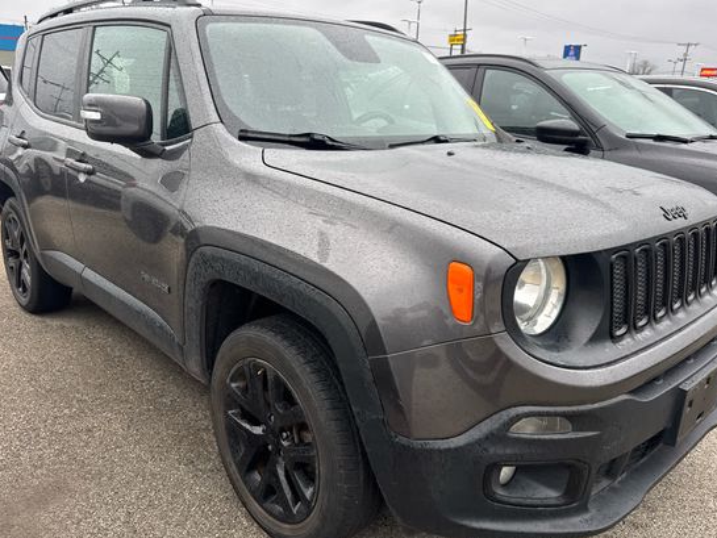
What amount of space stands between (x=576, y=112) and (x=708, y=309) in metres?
2.62

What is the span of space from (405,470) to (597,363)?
23.6 inches

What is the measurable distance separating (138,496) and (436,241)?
5.39 feet

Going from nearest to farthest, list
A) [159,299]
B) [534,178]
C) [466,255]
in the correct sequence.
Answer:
[466,255] → [534,178] → [159,299]

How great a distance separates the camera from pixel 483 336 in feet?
5.32

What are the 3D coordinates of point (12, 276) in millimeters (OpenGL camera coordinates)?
(-2423, -57, -4511)

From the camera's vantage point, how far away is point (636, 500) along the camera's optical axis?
1.89m

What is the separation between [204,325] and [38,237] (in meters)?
1.98

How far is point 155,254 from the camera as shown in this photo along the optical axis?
2.60 metres

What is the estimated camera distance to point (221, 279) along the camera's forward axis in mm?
2248

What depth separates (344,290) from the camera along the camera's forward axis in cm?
176

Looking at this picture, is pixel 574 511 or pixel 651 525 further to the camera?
pixel 651 525

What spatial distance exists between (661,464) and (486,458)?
2.40ft

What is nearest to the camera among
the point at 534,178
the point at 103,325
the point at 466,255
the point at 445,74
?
the point at 466,255

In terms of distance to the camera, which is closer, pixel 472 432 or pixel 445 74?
pixel 472 432

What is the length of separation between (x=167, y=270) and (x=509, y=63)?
3.47m

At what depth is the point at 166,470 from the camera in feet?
8.74

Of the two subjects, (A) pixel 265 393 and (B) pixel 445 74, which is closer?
(A) pixel 265 393

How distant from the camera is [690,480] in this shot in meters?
2.68

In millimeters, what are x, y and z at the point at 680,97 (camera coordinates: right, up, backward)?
(3520, 1866, -6965)

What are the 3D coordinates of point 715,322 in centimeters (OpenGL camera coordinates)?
(123, -19, -219)

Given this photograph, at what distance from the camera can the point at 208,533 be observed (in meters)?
2.30

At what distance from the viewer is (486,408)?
1.65 meters
